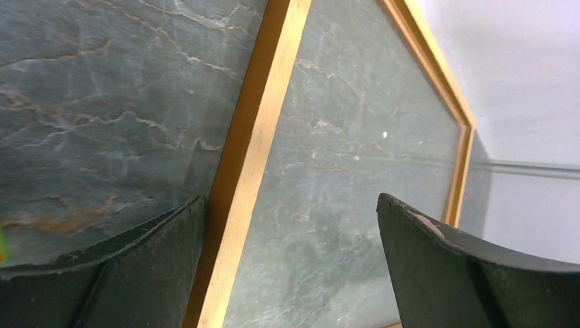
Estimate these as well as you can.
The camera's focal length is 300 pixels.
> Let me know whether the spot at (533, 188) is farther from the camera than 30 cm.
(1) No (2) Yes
2
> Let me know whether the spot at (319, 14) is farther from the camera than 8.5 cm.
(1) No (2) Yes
2
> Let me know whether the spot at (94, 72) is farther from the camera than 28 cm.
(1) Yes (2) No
2
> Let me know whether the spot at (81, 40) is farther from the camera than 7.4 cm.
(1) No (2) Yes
2
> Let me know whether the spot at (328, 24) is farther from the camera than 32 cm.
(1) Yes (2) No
2
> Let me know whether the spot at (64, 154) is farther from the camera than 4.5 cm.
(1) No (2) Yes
2
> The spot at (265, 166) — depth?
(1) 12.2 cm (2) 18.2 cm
2
